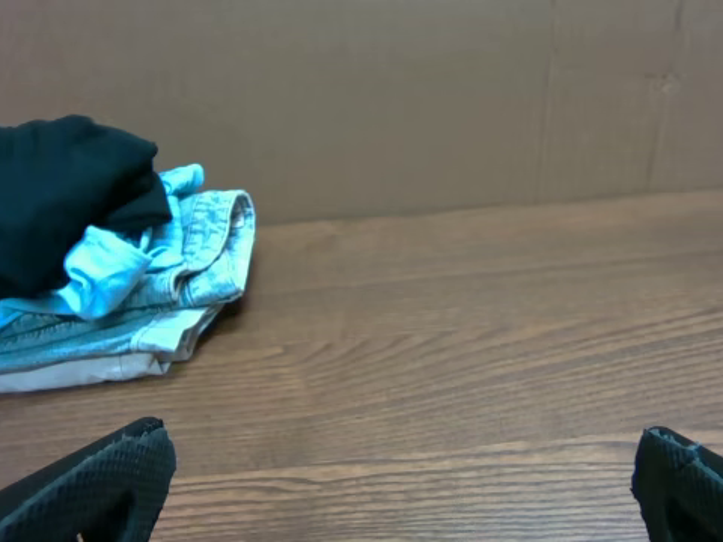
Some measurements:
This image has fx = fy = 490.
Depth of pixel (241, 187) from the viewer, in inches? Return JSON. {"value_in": 24.3}
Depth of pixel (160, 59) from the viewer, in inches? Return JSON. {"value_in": 21.6}
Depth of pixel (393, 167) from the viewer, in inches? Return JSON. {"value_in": 23.6}
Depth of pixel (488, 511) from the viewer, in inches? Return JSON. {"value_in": 10.1}
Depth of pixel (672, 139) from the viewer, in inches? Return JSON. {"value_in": 22.4}
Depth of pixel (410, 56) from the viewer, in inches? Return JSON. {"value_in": 21.0}
